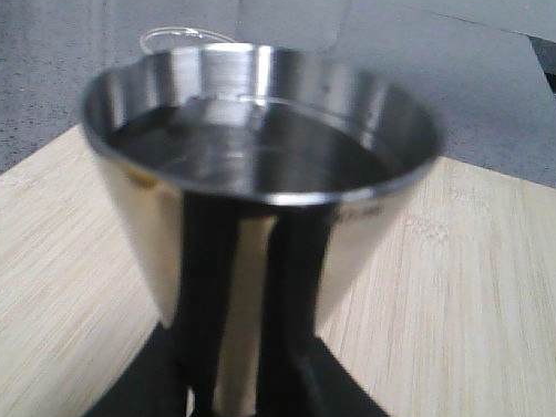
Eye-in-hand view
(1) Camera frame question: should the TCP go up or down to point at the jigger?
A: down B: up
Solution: B
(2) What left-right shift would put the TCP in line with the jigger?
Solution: Right by 0.5 cm
